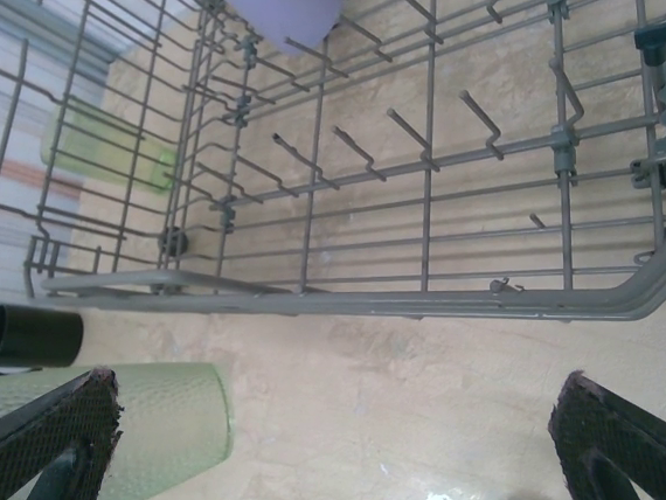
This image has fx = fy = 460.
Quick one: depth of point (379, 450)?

336 mm

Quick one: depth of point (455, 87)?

367 mm

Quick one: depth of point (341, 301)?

194 mm

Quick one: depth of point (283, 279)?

434 mm

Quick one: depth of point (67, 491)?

81 mm

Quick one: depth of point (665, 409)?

243 mm

